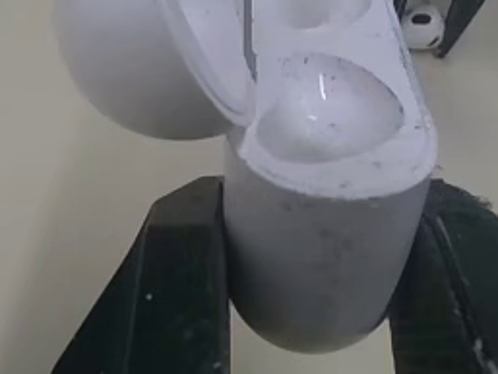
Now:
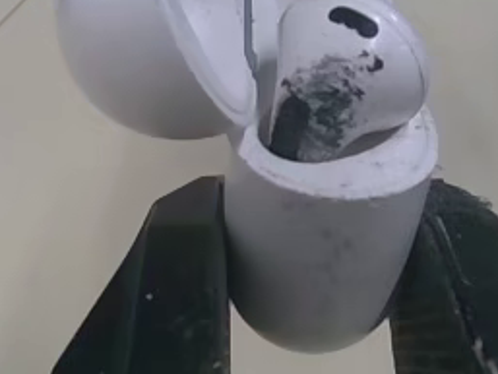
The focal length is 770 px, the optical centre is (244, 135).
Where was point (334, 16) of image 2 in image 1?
moved
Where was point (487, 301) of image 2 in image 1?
on the gripper
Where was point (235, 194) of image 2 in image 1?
on the gripper
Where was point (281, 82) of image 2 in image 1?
moved
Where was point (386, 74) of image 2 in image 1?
moved
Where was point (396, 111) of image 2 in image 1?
moved
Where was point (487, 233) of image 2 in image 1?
on the gripper
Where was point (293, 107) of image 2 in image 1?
moved
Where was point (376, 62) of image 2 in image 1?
moved
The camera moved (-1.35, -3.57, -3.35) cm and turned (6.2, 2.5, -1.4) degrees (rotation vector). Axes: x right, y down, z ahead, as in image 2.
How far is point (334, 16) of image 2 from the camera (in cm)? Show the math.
In image 1: it moved, so can't triangulate
Depth by eye ≈ 7.1 cm
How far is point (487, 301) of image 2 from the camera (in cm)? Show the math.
In image 1: it moves with the camera, so can't triangulate
Depth by eye ≈ 6.5 cm
